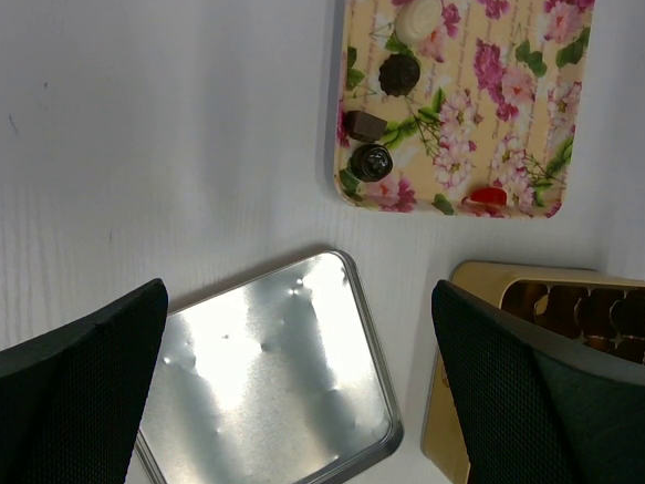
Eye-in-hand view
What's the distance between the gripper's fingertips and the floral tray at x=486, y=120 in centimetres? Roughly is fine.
~27 cm

